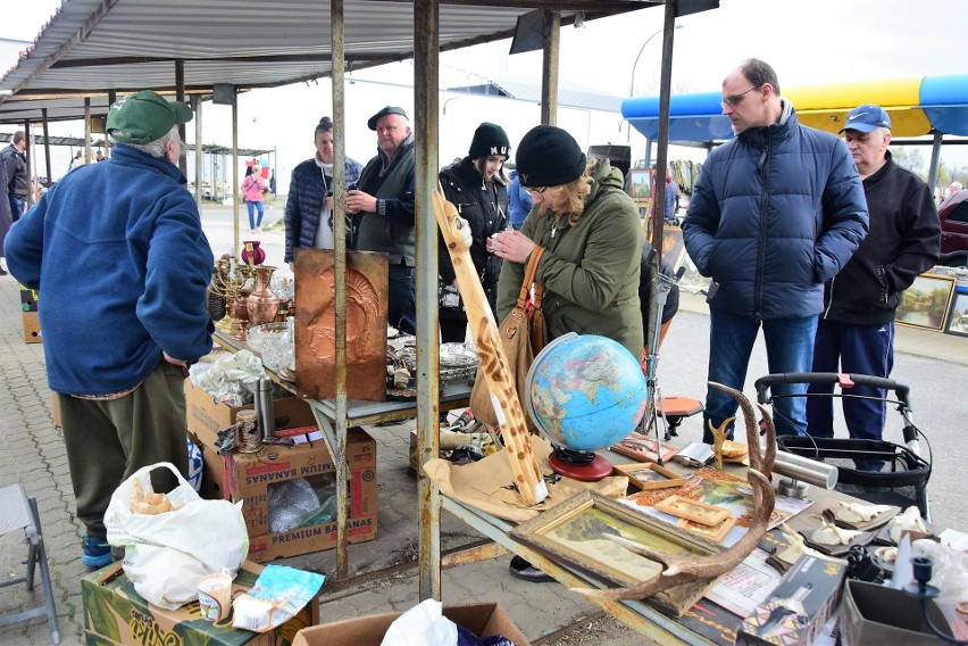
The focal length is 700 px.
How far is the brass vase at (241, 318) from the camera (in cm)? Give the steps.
Edge pixels: (240, 290), (240, 341)
True span across the view ≈ 31.1 cm
Apparent span = 341 - 290 = 51 px
Depth = focal length * true span / apparent span = 700 * 31.1 / 51 = 426.9 cm
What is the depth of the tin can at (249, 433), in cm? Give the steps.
Edge pixels: (246, 408), (250, 453)
True span across the view ≈ 21.5 cm
Apparent span = sqrt((250 - 246)^2 + (453 - 408)^2) = 45 px
Depth = focal length * true span / apparent span = 700 * 21.5 / 45 = 334.4 cm
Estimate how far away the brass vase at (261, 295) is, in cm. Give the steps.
Edge pixels: (259, 265), (266, 324)
True span across the view ≈ 35.0 cm
Apparent span = sqrt((266 - 259)^2 + (324 - 265)^2) = 59 px
Depth = focal length * true span / apparent span = 700 * 35.0 / 59 = 415.3 cm
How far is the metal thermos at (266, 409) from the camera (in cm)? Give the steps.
Edge pixels: (263, 375), (266, 443)
True span across the view ≈ 33.5 cm
Apparent span = sqrt((266 - 263)^2 + (443 - 375)^2) = 68 px
Depth = focal length * true span / apparent span = 700 * 33.5 / 68 = 344.9 cm
